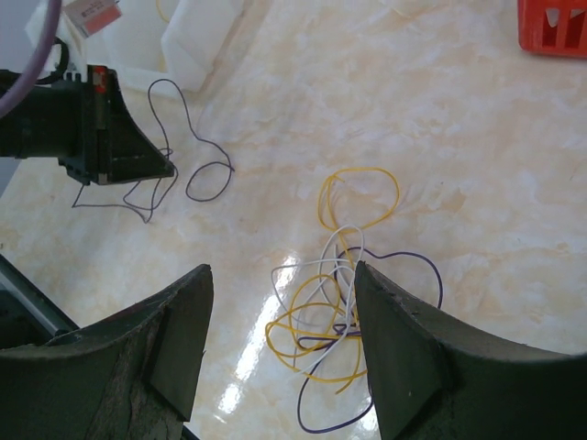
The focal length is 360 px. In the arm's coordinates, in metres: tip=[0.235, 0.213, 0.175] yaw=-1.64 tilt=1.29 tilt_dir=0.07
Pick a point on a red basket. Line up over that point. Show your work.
Red basket: pixel (553, 25)
Going straight down, the gripper lands at: (374, 318)
Offset right in the picture ≈ 0.155 m
Offset up in the picture ≈ 0.187 m
Picture right, in the arm's axes = (cos(yaw), sin(yaw)) = (cos(-1.64), sin(-1.64)) = (-0.069, -0.998)
Picture up, in the arm's axes = (-sin(yaw), cos(yaw)) = (0.998, -0.069)
Move = offset right × picture right + offset up × picture up = 0.155 × (-0.069, -0.998) + 0.187 × (0.998, -0.069) = (0.176, -0.168) m
New position = tip + move = (0.235, 0.213) + (0.176, -0.168) = (0.411, 0.045) m
Length of the move = √(0.176² + (-0.168)²) = 0.243 m
Lined up to begin with (within 0.02 m)? 0.243 ≥ 0.02, so no
